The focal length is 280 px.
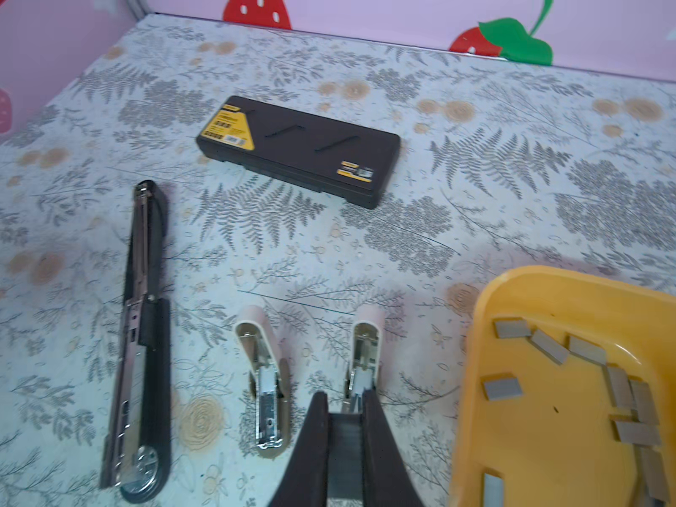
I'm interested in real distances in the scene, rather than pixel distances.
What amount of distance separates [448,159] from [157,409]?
37.3 centimetres

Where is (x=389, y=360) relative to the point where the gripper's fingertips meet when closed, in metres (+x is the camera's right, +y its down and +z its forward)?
(0.044, 0.038, 0.152)

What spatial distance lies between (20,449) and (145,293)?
0.506 feet

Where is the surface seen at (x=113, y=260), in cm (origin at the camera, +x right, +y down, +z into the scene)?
(-25.3, 0.7, 32.9)

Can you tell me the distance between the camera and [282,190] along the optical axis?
344mm

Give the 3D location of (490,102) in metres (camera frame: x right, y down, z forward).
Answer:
(0.202, -0.187, 0.365)

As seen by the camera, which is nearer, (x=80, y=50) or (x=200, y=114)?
(x=200, y=114)

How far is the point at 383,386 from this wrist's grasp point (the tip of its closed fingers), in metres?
0.16

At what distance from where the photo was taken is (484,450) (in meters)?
0.21

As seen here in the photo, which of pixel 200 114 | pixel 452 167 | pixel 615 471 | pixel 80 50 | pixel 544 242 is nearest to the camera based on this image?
pixel 615 471

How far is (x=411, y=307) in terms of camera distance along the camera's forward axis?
265 mm

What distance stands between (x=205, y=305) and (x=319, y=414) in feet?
0.81

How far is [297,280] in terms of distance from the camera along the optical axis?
11.45 inches

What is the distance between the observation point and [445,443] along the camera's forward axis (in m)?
0.22

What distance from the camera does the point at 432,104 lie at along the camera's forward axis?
14.76 inches

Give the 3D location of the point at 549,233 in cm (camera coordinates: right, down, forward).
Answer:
(21.3, -1.9, 27.9)

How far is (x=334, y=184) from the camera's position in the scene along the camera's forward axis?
30.7 cm

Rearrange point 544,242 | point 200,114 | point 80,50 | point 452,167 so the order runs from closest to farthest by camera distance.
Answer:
point 544,242 < point 452,167 < point 200,114 < point 80,50

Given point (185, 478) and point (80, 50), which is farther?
point (80, 50)

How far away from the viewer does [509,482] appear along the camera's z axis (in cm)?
20.0

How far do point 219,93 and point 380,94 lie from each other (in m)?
0.25

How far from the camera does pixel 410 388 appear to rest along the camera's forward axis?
23.7 cm

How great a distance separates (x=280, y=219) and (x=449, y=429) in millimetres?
247

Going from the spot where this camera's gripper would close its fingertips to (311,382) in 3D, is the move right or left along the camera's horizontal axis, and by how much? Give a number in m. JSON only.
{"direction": "left", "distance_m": 0.024}

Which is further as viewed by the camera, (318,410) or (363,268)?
(363,268)

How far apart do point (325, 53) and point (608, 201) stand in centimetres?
42.7

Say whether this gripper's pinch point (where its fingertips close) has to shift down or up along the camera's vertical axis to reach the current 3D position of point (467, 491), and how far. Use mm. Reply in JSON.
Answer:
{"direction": "down", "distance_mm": 109}
